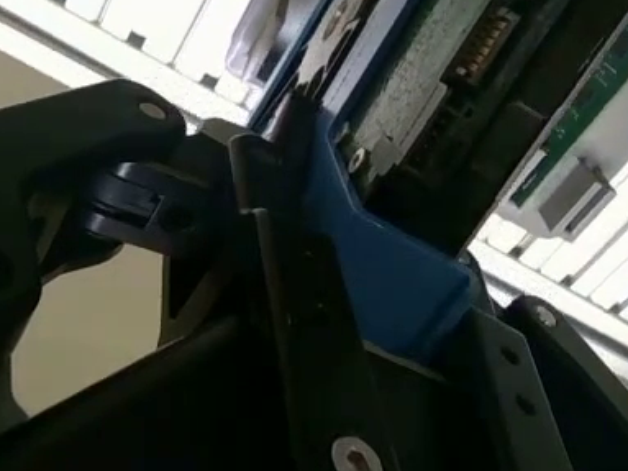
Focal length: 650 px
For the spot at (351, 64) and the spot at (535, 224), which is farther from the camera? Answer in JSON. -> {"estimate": "spot at (535, 224)"}
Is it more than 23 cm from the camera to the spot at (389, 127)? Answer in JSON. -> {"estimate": false}
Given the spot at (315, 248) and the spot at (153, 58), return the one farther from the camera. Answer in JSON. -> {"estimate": "spot at (153, 58)"}
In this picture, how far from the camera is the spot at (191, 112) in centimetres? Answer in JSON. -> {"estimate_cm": 33.3}
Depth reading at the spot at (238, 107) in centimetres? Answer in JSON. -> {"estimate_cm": 33.2}
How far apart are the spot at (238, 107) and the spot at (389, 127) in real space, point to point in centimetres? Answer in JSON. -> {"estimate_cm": 22.2}
